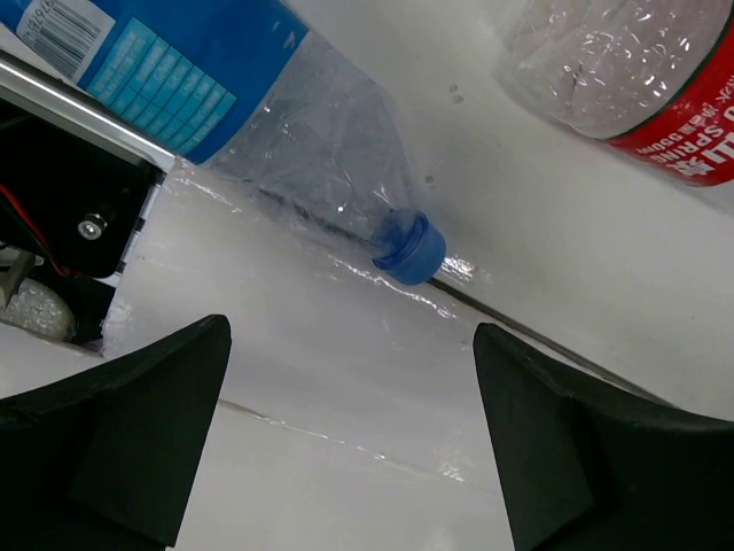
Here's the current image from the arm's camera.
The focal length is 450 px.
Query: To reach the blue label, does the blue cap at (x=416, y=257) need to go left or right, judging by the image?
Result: Left.
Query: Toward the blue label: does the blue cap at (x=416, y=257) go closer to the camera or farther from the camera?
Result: Closer.
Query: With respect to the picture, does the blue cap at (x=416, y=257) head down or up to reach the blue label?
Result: Up.
